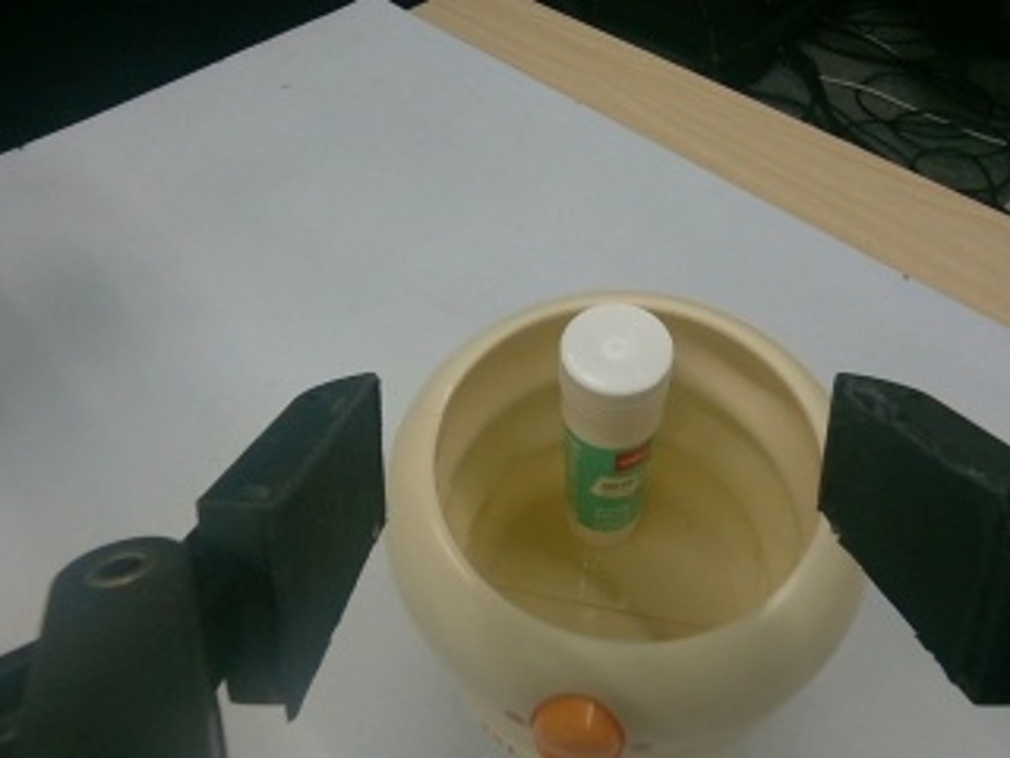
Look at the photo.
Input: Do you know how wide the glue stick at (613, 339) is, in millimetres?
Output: 21 millimetres
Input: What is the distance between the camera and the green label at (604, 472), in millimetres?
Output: 175 millimetres
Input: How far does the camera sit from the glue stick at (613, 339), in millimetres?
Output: 153 millimetres
